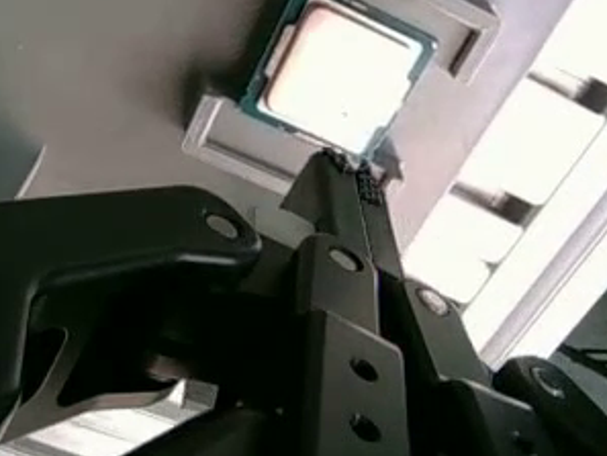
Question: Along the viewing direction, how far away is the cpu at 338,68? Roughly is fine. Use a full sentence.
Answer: The cpu at 338,68 lies at roughly 0.20 metres from the camera.

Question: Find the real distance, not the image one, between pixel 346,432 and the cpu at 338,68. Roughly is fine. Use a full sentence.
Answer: The real-world distance between pixel 346,432 and the cpu at 338,68 is approximately 0.13 metres.

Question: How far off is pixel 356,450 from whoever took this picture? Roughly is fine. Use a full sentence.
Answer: By my estimate, pixel 356,450 is 0.08 metres from the camera.

